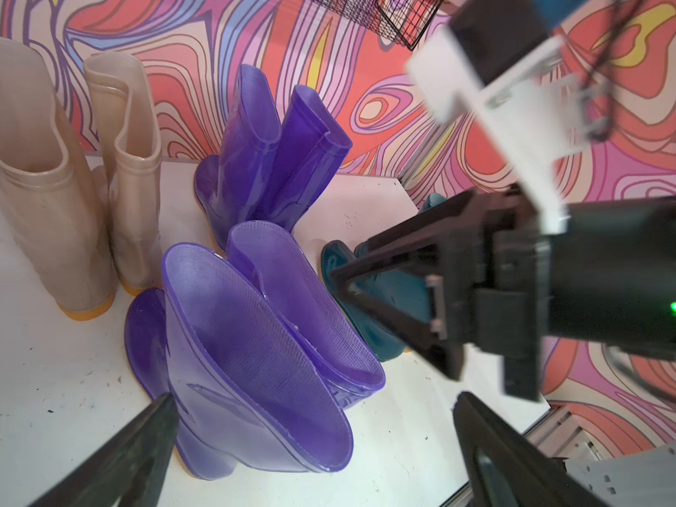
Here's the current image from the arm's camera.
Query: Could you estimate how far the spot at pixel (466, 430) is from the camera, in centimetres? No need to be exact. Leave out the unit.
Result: 9
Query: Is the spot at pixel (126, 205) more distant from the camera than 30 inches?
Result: No
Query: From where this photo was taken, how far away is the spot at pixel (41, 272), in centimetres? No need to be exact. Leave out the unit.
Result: 29
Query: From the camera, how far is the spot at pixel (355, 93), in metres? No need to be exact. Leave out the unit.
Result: 0.71
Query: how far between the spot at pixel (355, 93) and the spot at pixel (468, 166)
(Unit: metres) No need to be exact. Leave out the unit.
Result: 0.39
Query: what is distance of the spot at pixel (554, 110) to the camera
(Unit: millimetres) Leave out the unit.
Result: 131
